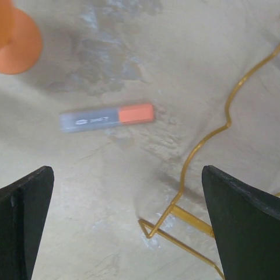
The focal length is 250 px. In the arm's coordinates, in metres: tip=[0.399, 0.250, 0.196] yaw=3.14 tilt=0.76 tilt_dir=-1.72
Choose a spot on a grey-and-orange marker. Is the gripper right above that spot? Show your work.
Grey-and-orange marker: pixel (107, 116)
Where the gripper would land: (109, 136)
Error right in the image ~ -0.002 m
Error up in the image ~ 0.025 m
Image right, in the arm's axes = (cos(yaw), sin(yaw)) = (cos(3.14), sin(3.14)) = (-1.000, 0.002)
Image up, in the arm's axes = (-sin(yaw), cos(yaw)) = (-0.002, -1.000)
Move = error right * image right + error up * image up = -0.002 * (-1.000, 0.002) + 0.025 * (-0.002, -1.000) = (0.002, -0.025) m
New position = tip + move = (0.399, 0.250) + (0.002, -0.025) = (0.401, 0.225) m
Length of the move = sqrt(0.002**2 + (-0.025)**2) = 0.025 m
Lined up (within 0.02 m)? 0.025 >= 0.02, so no
